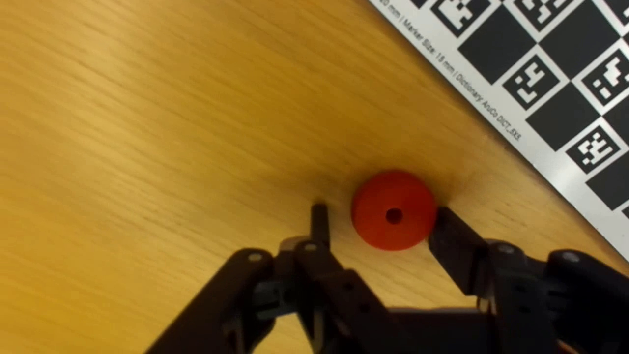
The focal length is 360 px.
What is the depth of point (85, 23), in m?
0.138
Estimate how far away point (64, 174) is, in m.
0.161
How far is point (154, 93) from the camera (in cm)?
14.7
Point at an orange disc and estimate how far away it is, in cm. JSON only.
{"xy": [394, 204], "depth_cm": 15.2}
